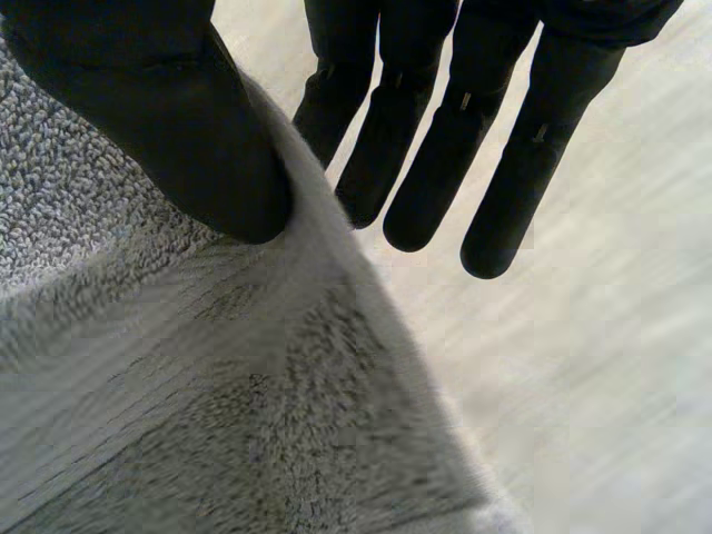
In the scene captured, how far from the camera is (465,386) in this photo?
1.379 feet

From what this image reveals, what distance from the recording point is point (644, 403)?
413 millimetres

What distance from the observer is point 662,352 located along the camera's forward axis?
0.407 m

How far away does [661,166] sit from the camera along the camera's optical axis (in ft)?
1.284

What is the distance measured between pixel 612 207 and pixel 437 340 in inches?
7.92

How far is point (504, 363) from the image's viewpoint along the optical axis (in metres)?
0.416

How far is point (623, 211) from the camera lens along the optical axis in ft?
1.304

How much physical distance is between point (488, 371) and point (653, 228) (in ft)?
0.654

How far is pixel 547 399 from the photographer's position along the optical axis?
418 mm

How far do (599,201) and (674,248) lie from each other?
82 millimetres

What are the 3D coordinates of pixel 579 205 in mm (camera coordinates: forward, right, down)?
(399, 208, -53)

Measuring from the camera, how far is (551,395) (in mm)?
417

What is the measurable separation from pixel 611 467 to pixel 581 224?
239 millimetres

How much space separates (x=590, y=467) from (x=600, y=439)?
3.0cm

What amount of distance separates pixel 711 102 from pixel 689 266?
5.72 inches

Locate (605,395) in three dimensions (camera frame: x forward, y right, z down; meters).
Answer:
(0.414, 0.242, 0.126)

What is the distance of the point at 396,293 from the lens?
41.5 centimetres

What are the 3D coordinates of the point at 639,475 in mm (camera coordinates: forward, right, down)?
(420, 278, 205)
